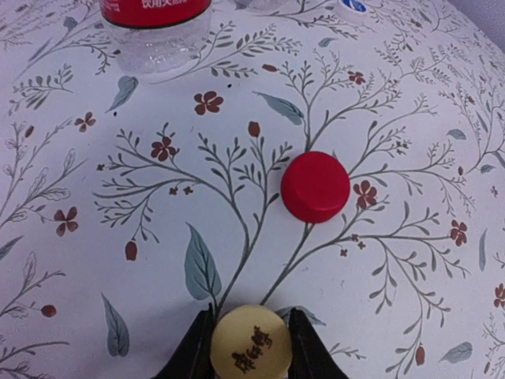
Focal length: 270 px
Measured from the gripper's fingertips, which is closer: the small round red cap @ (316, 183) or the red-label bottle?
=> The small round red cap
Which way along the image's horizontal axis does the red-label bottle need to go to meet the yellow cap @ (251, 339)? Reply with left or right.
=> Right
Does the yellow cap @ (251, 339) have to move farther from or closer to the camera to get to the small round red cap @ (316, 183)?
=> Farther
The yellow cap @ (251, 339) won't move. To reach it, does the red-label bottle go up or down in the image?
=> Down
